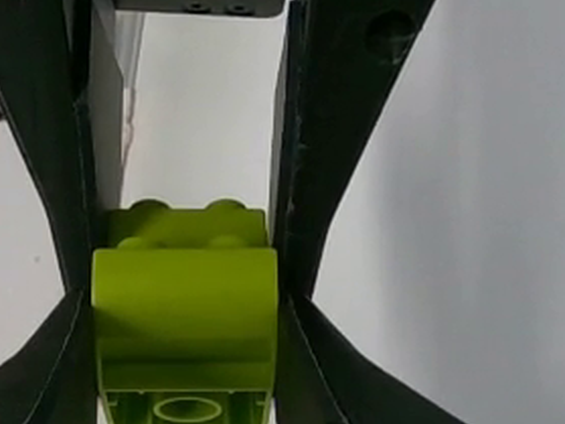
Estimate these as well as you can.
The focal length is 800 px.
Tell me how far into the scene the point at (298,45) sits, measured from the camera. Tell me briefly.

Looks like 12.9cm.

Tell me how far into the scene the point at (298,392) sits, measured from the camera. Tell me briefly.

Looks like 11.3cm.

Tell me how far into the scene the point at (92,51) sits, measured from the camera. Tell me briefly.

Looks like 13.5cm.

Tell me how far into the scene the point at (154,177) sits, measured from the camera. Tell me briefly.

Looks like 46.9cm.

